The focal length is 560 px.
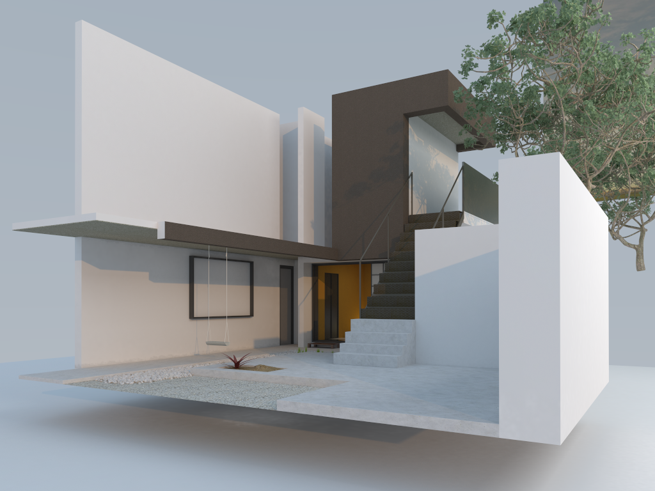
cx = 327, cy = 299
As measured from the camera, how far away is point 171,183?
1109 centimetres

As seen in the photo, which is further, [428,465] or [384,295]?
[384,295]

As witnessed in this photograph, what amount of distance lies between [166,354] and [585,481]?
7.83m

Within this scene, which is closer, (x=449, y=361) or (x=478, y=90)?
(x=449, y=361)

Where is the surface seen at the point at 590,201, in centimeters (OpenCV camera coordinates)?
(292, -108, 627)

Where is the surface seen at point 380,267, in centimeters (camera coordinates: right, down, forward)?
(123, -72, 1304)

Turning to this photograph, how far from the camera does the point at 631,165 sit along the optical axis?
14609 millimetres

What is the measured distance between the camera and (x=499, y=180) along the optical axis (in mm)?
4785

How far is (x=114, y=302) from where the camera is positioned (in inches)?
391

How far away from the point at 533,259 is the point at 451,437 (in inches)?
139

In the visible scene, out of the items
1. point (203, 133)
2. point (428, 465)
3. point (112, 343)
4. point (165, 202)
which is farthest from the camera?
point (203, 133)

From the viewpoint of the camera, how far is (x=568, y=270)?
4.91 m

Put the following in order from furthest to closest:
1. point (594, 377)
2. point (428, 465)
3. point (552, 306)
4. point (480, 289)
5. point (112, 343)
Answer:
point (112, 343), point (480, 289), point (594, 377), point (428, 465), point (552, 306)

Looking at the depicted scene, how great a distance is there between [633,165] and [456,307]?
28.7ft

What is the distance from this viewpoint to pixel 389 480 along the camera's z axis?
18.6 ft

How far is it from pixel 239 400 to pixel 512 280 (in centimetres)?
345

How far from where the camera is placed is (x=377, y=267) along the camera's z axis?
43.0ft

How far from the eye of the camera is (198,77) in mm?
11733

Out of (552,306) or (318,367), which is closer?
(552,306)

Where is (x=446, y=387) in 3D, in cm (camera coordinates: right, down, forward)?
(145, 107, 686)

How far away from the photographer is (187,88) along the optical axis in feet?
37.6

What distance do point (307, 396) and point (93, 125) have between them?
6.47m

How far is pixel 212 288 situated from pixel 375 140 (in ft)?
15.6
